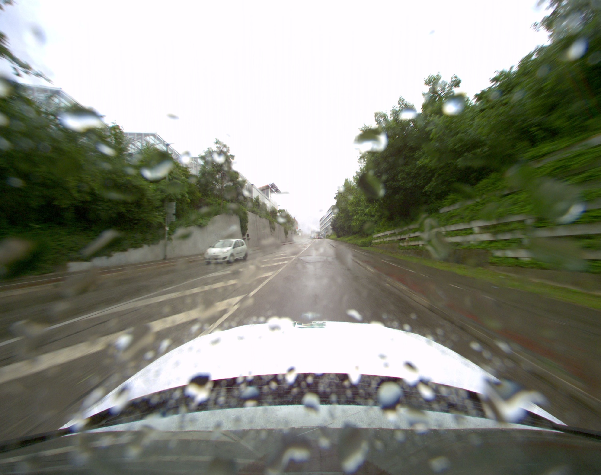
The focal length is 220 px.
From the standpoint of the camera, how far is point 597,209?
5231 millimetres

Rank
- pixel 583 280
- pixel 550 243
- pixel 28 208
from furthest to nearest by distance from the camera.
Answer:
pixel 28 208, pixel 550 243, pixel 583 280

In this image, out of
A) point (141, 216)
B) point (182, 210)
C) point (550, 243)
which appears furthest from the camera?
point (182, 210)

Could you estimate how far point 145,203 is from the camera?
13705mm

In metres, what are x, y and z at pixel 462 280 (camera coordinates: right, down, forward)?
(4.64, 1.28, 6.63)

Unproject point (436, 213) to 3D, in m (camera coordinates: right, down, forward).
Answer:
(7.77, -1.34, 13.23)

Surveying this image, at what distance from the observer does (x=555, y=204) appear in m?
6.15

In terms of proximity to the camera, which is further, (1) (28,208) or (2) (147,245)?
(2) (147,245)

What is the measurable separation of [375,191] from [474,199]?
29.1ft

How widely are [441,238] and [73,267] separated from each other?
17.8 meters

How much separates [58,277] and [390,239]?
67.9ft

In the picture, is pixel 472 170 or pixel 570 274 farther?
pixel 472 170

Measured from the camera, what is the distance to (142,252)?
14131 millimetres

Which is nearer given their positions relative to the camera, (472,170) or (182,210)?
(472,170)

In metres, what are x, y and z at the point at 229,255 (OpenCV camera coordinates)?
(-4.62, 1.14, 13.80)

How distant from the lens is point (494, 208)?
8.62 m

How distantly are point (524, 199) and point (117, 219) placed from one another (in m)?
18.7

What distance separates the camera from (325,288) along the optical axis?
6.56 meters

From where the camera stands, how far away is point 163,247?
15919 mm

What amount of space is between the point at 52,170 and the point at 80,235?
330cm

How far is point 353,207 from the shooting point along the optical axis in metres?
33.5

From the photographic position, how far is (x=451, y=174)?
43.5 ft

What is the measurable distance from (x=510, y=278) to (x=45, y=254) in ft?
55.6
